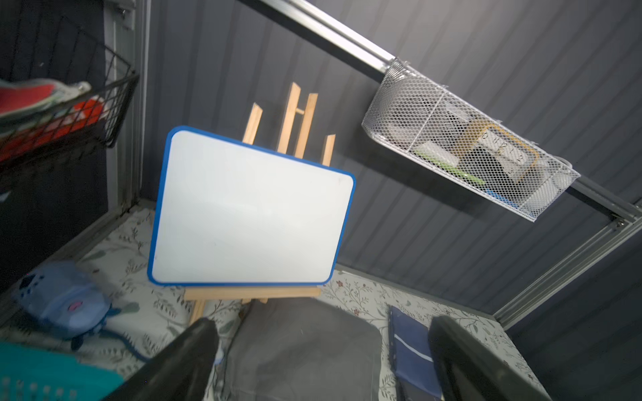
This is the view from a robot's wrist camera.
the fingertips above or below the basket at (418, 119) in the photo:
below
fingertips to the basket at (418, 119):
right 15.5 centimeters / up 3.5 centimeters / forward 31.1 centimeters
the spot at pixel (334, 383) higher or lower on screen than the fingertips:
lower
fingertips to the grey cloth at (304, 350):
left 2.6 centimeters / down 28.3 centimeters / forward 16.3 centimeters
